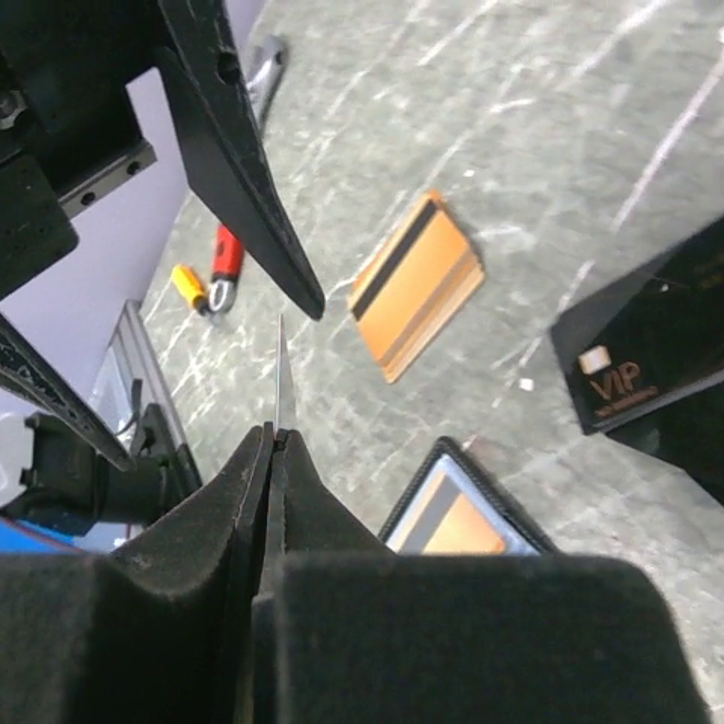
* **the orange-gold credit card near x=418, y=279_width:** 8.7 cm
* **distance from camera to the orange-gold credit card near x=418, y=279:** 36.6 cm
